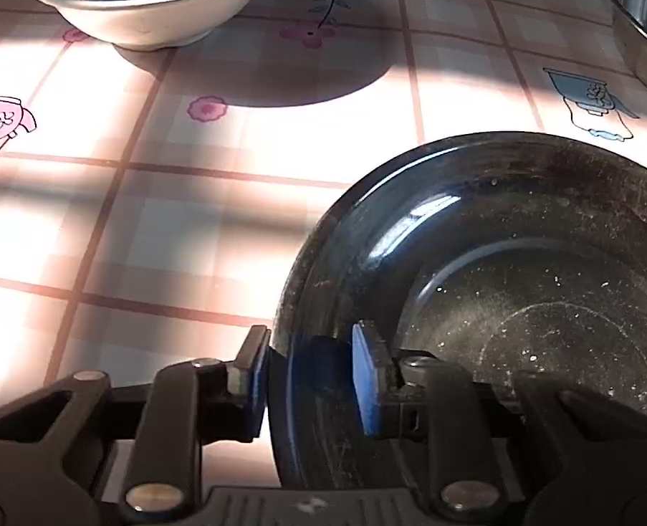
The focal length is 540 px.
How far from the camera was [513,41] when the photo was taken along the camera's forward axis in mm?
318

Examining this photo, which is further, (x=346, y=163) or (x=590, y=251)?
(x=346, y=163)

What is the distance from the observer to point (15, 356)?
16.9cm

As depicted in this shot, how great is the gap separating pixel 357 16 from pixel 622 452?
310mm

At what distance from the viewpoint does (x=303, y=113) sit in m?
0.254

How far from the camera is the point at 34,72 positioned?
25.7 centimetres

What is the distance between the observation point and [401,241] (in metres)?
0.196

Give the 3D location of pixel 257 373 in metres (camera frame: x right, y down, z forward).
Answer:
(-0.015, 0.025, 0.118)

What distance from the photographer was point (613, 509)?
0.054 metres

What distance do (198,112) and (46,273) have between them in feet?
0.356

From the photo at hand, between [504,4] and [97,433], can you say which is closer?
[97,433]

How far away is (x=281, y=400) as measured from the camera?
0.134m

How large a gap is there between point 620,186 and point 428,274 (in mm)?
98

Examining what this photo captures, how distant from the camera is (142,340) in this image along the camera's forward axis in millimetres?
181

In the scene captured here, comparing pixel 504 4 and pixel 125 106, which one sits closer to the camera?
pixel 125 106

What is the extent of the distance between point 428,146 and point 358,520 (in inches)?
6.38

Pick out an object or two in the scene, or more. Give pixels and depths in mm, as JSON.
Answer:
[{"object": "pink-and-white checked tablecloth", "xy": [145, 229], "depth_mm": 208}]

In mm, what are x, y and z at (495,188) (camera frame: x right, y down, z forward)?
(70, -30, 209)
